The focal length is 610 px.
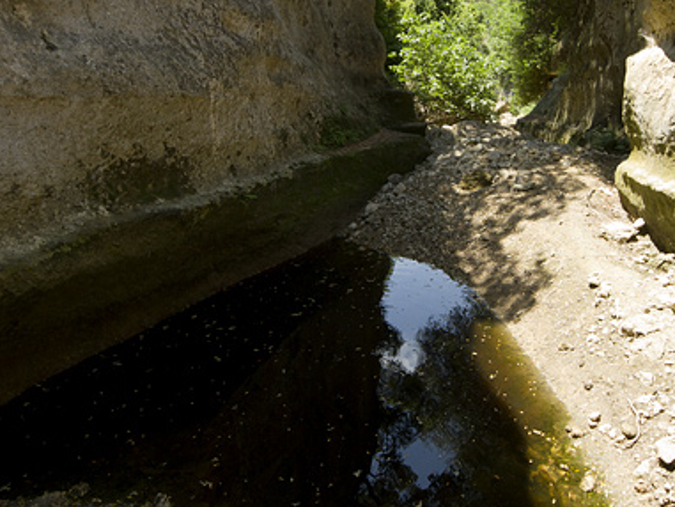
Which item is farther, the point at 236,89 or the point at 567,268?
the point at 236,89

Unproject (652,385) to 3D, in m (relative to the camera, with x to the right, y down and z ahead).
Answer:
(2.10, 0.87, 3.94)

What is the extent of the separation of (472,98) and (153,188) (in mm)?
9053

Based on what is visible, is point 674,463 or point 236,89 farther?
point 236,89

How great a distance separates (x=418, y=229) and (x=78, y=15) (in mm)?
4364

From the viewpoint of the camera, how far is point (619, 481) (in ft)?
11.5

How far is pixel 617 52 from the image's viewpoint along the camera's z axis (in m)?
8.38

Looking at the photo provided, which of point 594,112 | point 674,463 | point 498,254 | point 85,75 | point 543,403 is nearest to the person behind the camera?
point 674,463

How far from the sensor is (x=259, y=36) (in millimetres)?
7377

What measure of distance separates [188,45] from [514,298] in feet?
13.6

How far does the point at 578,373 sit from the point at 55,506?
3386mm

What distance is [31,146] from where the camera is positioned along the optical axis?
4975 mm

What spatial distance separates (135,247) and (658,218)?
473 cm

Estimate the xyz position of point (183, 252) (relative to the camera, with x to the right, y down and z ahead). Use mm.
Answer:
(-1391, -56, 6131)

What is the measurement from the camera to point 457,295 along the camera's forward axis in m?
6.27

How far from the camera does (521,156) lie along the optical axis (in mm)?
8832

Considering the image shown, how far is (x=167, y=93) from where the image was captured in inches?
236

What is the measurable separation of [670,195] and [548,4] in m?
7.30

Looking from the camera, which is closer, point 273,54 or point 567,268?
point 567,268

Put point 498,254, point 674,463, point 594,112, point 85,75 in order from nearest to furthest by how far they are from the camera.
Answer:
point 674,463 < point 85,75 < point 498,254 < point 594,112

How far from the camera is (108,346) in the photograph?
219 inches

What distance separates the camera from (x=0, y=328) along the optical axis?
4.69 m

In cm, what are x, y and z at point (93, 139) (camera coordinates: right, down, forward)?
(-198, -99, 541)
